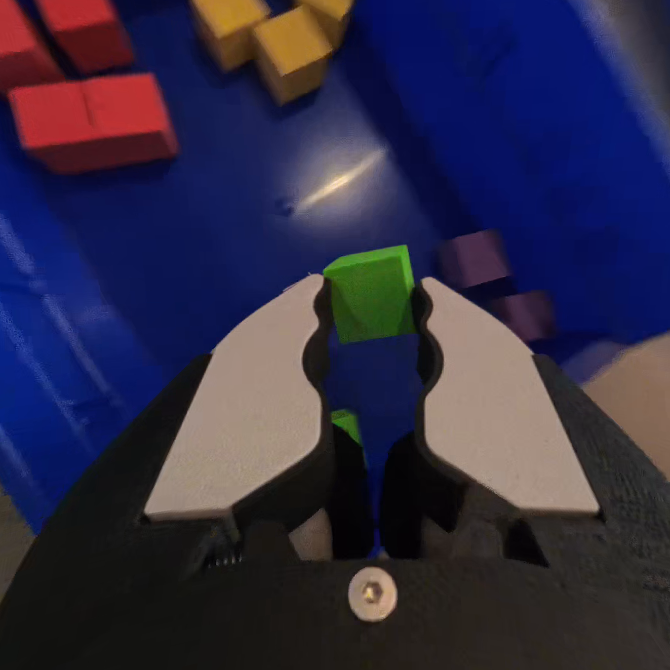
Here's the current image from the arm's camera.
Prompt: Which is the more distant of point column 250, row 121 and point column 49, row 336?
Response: Point column 250, row 121.

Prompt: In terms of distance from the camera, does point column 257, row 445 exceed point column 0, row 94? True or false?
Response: False.

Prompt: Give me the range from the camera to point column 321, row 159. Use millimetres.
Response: Approx. 214 millimeters.

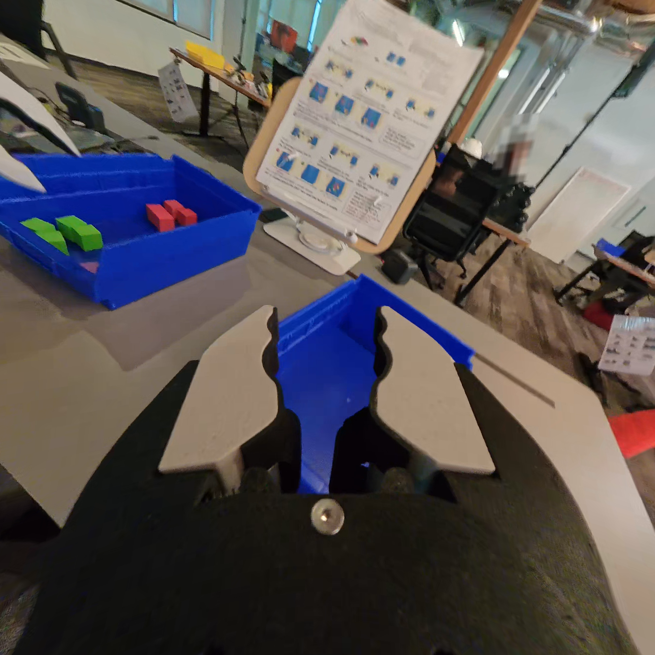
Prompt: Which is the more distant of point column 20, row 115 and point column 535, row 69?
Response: Point column 535, row 69.

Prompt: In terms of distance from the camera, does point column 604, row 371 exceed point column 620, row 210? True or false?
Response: False.

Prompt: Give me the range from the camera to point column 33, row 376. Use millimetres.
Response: Approx. 272 millimeters.

